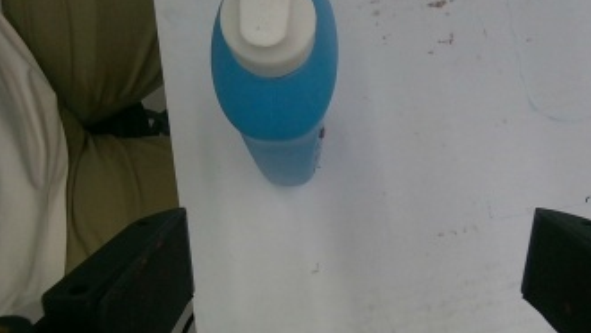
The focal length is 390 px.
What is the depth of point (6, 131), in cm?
36.1
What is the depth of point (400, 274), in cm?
31.6
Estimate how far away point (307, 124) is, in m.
0.164
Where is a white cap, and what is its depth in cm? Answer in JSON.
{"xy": [265, 15], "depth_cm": 13.2}
